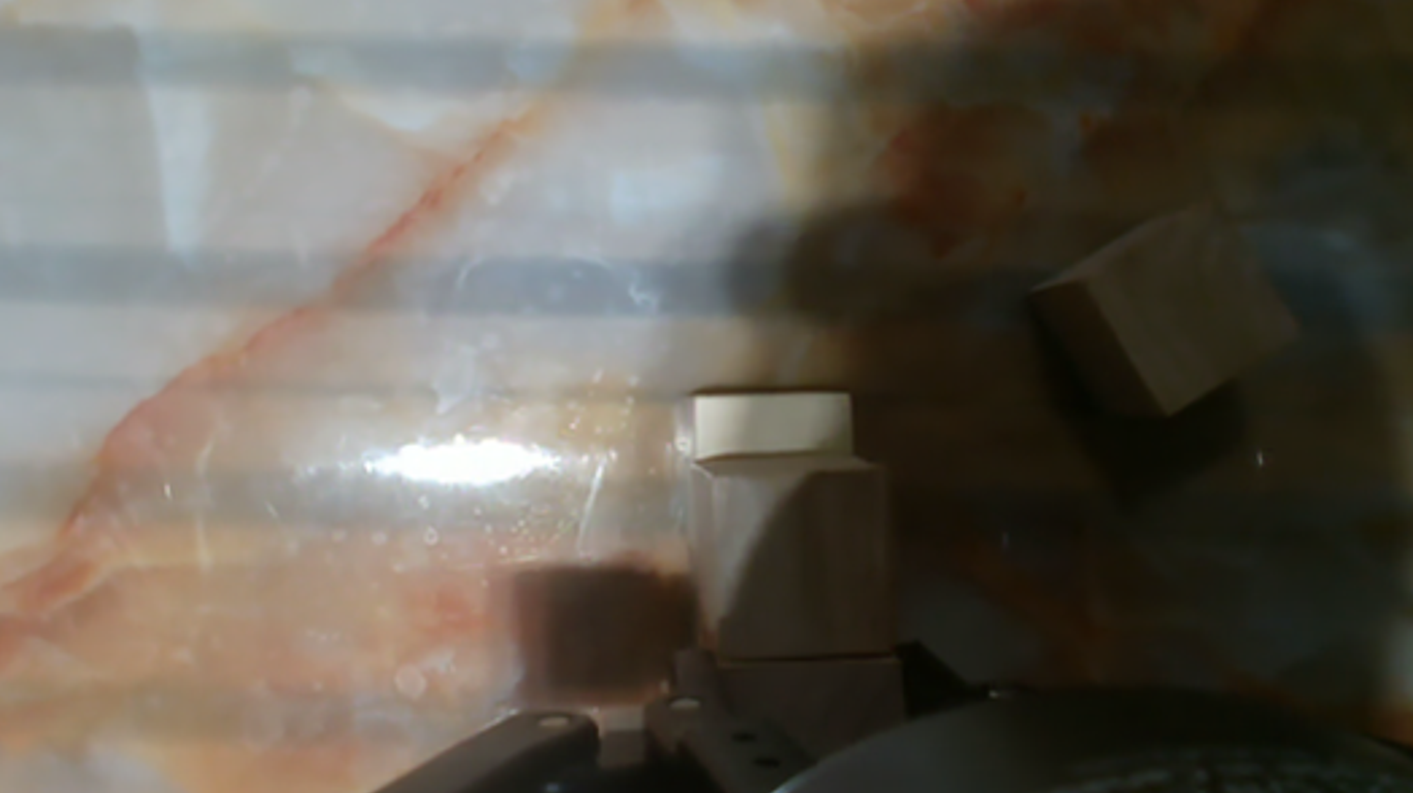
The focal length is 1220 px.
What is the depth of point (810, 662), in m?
0.183
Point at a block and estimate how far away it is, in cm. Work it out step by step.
Position in the image: (1163, 311)
Opposite edges: (1119, 238), (1212, 390)
Apparent size = sqrt((1212 - 1119)**2 + (390 - 238)**2) = 178 px
True size ~ 3.2 cm
Distance from the camera = focal length * true size / apparent size = 1220 * 3.2 / 178 = 21.9 cm
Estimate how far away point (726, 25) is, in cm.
25.3
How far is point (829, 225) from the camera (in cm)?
25.4
